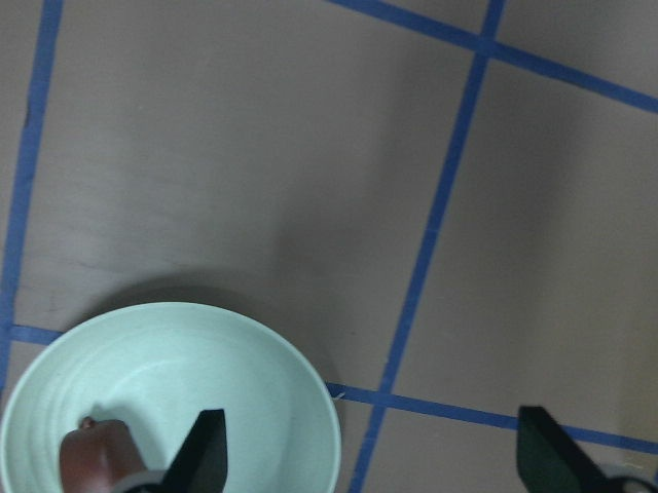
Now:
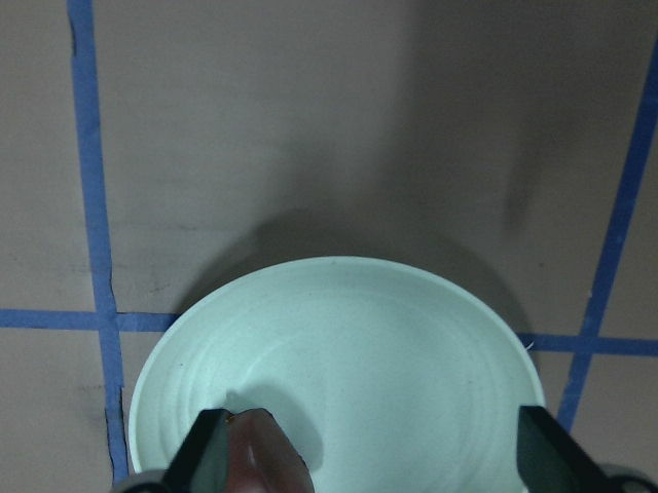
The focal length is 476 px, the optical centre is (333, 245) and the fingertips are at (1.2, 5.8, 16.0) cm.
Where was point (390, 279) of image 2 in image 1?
[236, 327]
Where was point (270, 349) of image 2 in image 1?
[137, 372]
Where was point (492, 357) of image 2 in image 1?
[309, 400]
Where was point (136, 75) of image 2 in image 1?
[70, 148]
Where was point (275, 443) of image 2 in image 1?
[125, 450]
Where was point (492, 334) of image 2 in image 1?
[309, 381]
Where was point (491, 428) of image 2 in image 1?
[306, 458]
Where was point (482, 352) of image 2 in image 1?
[302, 395]
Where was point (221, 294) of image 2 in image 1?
[102, 320]
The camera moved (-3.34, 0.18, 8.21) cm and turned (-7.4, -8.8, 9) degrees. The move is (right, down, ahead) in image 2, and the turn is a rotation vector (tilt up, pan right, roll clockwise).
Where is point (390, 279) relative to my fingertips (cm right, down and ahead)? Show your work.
Same point in image 1: (236, 327)
Lens distortion: small
Without the rotation = (236, 327) rotated by (7.4, 8.8, -9) degrees = (320, 272)
Parallax in x = 320 - 390 = -70 px
Pixels from centre = 320 - 333 = -13 px
Depth = (focal length × move right - pixels from centre × move ahead) / parallax = (476 × (-3.34) - (-13) × 8.21) / (-70) = (-1589.84 - (-106.73)) / (-70) = -1483.11 / (-70) = 21.2 cm
Right of the camera = (x - centre x) × depth / focal length = (390 - 333) × 21.2 / 476 = 2.5 cm
Down from the camera = (y - centre y) × depth / focal length = (279 - 245) × 21.2 / 476 = 1.5 cm
From the fingertips = (right, down, depth) - fingertips = (2.5, 1.5, 21.2) - (1.2, 5.8, 16.0) = (1.3, -4.3, 5.2) cm
Would the fingertips close on that exact spot? no
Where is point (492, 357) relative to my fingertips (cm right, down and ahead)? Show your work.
Same point in image 1: (309, 400)
Lens distortion: small
Without the rotation = (309, 400) rotated by (7.4, 8.8, -9) degrees = (401, 332)
Parallax in x = 401 - 492 = -91 px
Pixels from centre = 401 - 333 = 68 px
Depth = (focal length × move right - pixels from centre × move ahead) / parallax = (476 × (-3.34) - 68 × 8.21) / (-91) = (-1589.84 - 558.28) / (-91) = -2148.12 / (-91) = 23.6 cm
Right of the camera = (x - centre x) × depth / focal length = (492 - 333) × 23.6 / 476 = 7.9 cm
Down from the camera = (y - centre y) × depth / focal length = (357 - 245) × 23.6 / 476 = 5.6 cm
From the fingertips = (right, down, depth) - fingertips = (7.9, 5.6, 23.6) - (1.2, 5.8, 16.0) = (6.7, -0.2, 7.6) cm
Would the fingertips close on that exact spot? no
